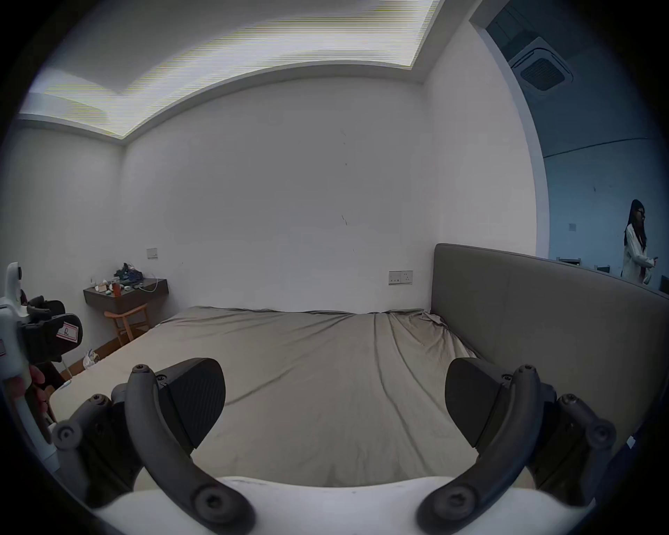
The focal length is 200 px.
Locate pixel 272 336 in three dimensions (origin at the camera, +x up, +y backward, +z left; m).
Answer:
(-0.391, -1.046, 0.351)

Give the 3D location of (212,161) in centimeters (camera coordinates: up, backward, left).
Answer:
(83.9, -122.4, 95.9)

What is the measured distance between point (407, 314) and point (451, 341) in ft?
1.46

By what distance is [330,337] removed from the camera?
105.8cm

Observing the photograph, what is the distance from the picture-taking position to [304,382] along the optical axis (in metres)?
0.69

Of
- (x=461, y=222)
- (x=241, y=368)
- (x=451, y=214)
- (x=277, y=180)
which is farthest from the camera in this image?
(x=277, y=180)

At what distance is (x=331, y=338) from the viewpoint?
1.04 meters

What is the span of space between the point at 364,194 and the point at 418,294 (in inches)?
32.17

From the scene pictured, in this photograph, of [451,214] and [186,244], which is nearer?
[451,214]

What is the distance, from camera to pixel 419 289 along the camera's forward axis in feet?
4.50

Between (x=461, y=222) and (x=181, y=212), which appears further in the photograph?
(x=181, y=212)

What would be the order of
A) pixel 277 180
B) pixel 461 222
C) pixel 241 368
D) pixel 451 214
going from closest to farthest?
1. pixel 241 368
2. pixel 461 222
3. pixel 451 214
4. pixel 277 180

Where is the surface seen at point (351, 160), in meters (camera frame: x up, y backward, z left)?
(0.736, -1.223, -0.117)

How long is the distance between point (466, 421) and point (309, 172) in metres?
1.40

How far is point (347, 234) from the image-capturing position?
1315 mm

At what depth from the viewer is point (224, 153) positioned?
1.21 metres

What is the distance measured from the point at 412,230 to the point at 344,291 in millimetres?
639

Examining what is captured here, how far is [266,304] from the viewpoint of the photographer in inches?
55.64

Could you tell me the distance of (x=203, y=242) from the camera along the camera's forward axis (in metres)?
1.34

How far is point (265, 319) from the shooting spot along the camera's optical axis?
127.4 centimetres

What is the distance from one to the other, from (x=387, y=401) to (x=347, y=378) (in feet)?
0.65

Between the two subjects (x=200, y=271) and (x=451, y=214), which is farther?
(x=200, y=271)

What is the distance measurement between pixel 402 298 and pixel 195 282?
5.454 feet
